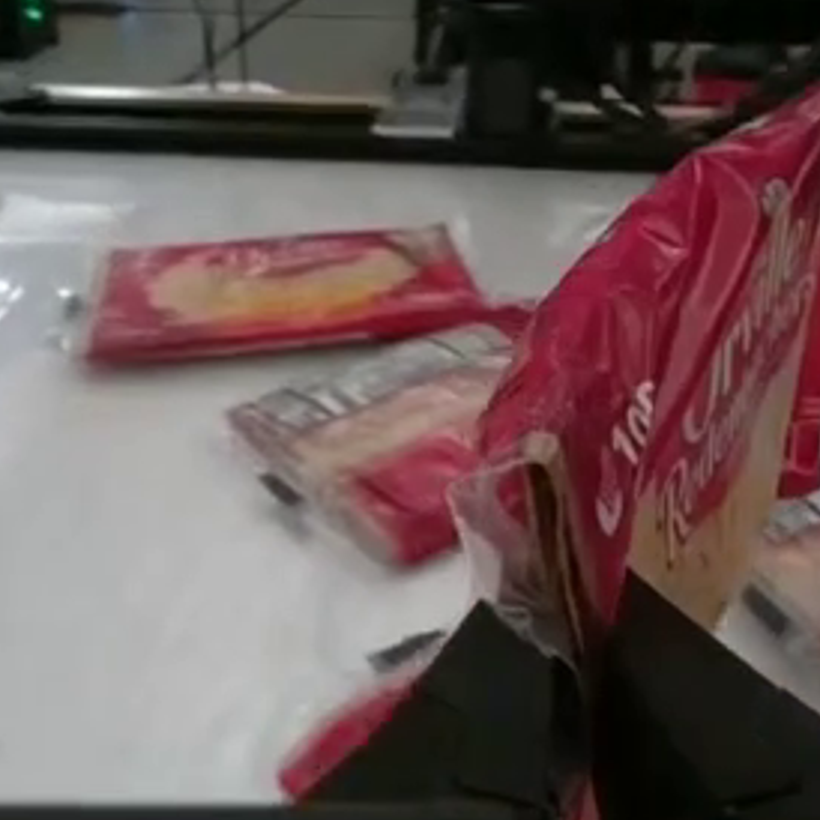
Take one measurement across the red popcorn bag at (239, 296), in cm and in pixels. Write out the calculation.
Physical size ≈ 15.9 cm
Edges: (90, 309), (472, 278)
Size in the image = √((472 − 90)² + (309 − 278)²) = 383 px
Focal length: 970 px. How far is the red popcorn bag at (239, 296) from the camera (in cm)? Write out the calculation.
Depth = focal length × physical size ÷ size in the image = 970 × 15.9 ÷ 383 = 40.3 cm
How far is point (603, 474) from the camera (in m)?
0.097
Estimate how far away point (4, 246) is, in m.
0.484
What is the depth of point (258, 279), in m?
0.416
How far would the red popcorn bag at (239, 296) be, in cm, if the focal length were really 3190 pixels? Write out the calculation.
Depth = focal length × physical size ÷ size in the image = 3190 × 15.9 ÷ 383 = 132.4 cm
